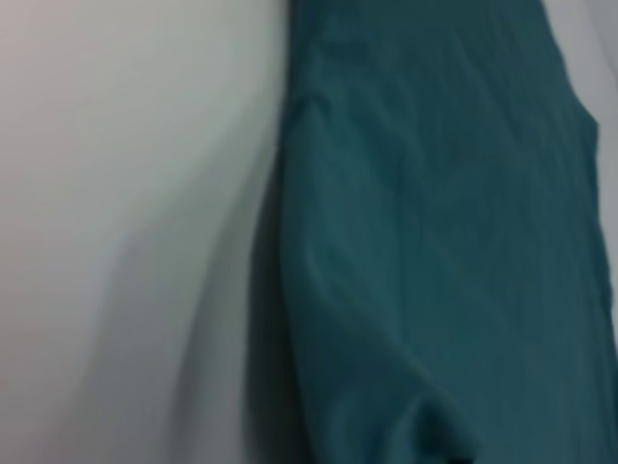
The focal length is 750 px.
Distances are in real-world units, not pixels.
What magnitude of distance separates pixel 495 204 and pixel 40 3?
1.116ft

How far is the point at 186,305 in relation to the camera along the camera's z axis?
7.70 inches

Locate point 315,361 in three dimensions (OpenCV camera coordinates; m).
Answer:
(0.002, 0.038, 0.219)

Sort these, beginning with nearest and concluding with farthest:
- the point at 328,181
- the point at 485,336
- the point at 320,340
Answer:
the point at 320,340, the point at 328,181, the point at 485,336

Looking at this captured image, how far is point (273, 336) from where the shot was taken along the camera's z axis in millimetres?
225

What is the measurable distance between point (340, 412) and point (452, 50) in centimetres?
30.1

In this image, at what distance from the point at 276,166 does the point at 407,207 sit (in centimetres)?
9.9

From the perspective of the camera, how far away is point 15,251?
0.153 metres

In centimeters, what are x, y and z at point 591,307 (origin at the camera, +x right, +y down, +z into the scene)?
(23.9, 6.4, 64.6)

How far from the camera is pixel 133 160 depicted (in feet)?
0.625

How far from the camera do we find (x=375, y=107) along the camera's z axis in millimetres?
321

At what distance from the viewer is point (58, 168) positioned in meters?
0.168

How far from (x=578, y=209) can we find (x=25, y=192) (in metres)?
0.625

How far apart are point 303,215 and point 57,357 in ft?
0.337

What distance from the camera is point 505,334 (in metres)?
0.420

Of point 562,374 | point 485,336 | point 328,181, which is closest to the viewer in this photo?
point 328,181

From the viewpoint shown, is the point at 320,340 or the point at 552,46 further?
the point at 552,46

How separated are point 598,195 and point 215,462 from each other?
0.695 meters

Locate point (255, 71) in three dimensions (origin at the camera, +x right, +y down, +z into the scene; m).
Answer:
(-0.018, -0.053, 0.252)

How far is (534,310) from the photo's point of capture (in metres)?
0.487

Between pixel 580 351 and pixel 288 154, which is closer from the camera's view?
pixel 288 154

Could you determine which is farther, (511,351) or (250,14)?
(511,351)

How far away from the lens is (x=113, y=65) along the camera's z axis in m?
0.192
